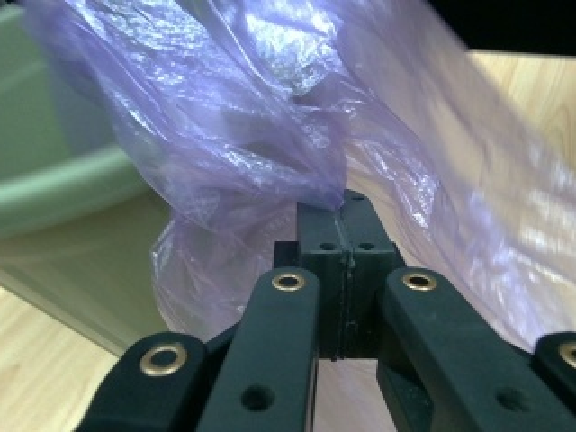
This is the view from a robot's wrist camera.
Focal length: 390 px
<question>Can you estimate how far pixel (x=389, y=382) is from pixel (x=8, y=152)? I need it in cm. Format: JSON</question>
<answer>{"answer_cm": 25.0}</answer>
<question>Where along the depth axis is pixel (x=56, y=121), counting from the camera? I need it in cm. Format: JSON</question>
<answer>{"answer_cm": 25.4}</answer>
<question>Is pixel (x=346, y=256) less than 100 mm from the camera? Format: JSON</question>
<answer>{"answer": true}</answer>
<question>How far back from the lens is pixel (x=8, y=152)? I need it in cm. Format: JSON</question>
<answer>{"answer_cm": 23.0}</answer>
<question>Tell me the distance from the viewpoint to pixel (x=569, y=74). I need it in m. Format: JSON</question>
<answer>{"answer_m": 0.415}</answer>
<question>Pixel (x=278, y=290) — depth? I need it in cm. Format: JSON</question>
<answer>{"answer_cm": 7.0}</answer>
